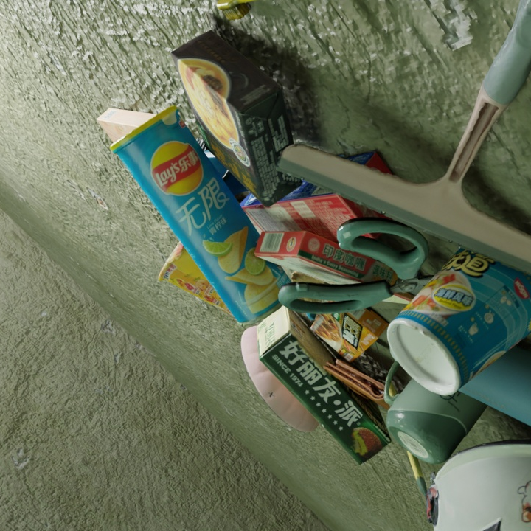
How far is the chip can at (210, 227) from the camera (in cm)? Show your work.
Edges: (142, 125), (268, 315)
Actual size parallel to the image plane ≈ 21.8 cm
Apparent size = √((268 − 142)² + (315 − 125)²) = 228 px
Focal length ≈ 680 px
Distance = focal length × actual size / apparent size = 680 × 21.8 / 228 = 65.0 cm
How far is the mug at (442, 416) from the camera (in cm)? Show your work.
Edges: (463, 393), (417, 458)
Actual size parallel to the image plane ≈ 8.8 cm
Apparent size = √((463 − 417)² + (458 − 393)²) = 80 px
Distance = focal length × actual size / apparent size = 680 × 8.8 / 80 = 74.8 cm
